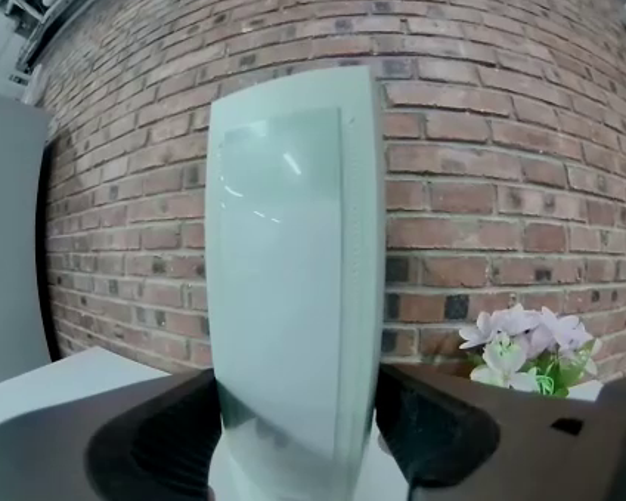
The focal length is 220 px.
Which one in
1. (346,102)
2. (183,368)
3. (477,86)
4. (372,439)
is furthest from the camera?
(183,368)

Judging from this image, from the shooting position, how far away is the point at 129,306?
1.408 feet

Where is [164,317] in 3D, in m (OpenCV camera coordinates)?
(-0.316, 0.140, 0.409)

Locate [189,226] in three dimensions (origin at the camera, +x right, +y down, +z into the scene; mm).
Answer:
(-236, -47, 393)

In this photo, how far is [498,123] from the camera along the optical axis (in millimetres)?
296

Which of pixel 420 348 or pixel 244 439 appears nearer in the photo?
pixel 244 439

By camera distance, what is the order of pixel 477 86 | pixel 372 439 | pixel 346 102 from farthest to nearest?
pixel 477 86
pixel 372 439
pixel 346 102

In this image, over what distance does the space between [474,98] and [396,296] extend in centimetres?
37.5

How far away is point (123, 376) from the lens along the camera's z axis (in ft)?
1.131

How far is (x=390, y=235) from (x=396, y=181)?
87 mm

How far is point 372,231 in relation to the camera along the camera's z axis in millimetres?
53

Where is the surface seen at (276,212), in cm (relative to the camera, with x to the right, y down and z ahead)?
(-1.0, -1.1, 6.0)

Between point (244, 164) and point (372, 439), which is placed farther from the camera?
point (372, 439)

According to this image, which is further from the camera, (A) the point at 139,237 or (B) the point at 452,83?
(A) the point at 139,237

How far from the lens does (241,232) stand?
0.213ft

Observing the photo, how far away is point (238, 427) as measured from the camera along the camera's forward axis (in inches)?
2.77

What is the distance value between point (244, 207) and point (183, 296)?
1.384 ft

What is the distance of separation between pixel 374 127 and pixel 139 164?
575 millimetres

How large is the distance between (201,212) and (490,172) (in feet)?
1.677

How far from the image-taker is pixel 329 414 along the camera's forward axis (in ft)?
0.192

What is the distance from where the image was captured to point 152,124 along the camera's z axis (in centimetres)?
40.9

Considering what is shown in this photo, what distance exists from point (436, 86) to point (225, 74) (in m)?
0.406

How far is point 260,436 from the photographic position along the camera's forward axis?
0.220ft
